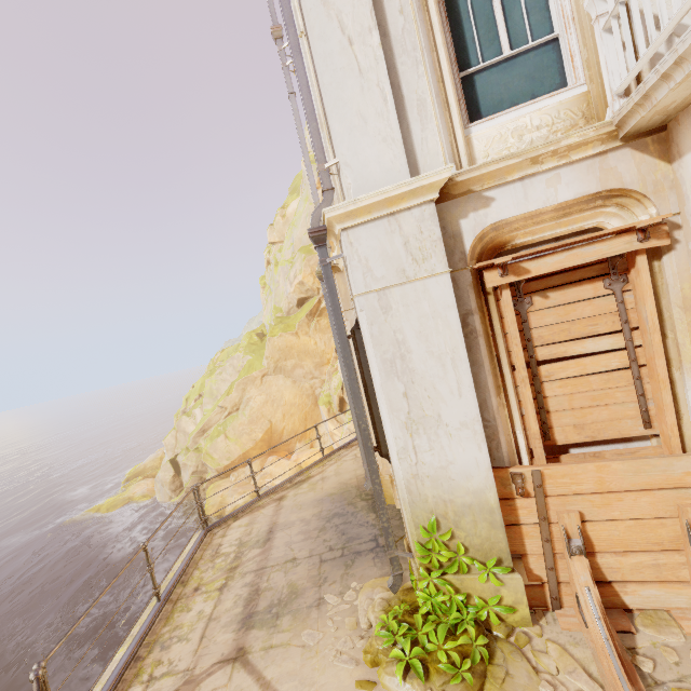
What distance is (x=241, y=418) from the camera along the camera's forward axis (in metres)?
29.1

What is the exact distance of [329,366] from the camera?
86.4 ft

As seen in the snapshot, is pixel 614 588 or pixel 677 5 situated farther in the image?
pixel 614 588

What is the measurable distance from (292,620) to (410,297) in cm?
433

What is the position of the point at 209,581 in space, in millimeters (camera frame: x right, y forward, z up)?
(-2194, 5594, -3819)

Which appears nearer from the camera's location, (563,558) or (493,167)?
(493,167)

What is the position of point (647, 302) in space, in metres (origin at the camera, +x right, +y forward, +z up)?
(2.83, 3.24, 0.40)

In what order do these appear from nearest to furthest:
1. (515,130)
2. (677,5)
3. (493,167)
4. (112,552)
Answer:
(677,5) < (493,167) < (515,130) < (112,552)

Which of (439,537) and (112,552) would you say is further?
(112,552)

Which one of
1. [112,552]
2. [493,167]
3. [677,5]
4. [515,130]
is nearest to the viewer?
[677,5]

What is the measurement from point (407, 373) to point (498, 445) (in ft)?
4.17

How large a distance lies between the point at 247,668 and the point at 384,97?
6397 millimetres

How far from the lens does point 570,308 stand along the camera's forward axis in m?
3.59

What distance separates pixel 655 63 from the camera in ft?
9.91

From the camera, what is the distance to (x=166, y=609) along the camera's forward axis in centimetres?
512

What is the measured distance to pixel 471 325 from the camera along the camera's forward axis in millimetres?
3695

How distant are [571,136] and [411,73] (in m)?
1.70

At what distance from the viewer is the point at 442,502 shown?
376cm

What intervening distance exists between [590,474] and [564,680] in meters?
1.81

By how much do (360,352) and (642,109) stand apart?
3.25 metres

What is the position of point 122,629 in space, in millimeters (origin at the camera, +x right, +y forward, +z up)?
(-11374, 17625, -14513)

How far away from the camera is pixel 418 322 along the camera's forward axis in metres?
3.62

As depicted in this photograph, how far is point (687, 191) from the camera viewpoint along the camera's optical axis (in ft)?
9.68
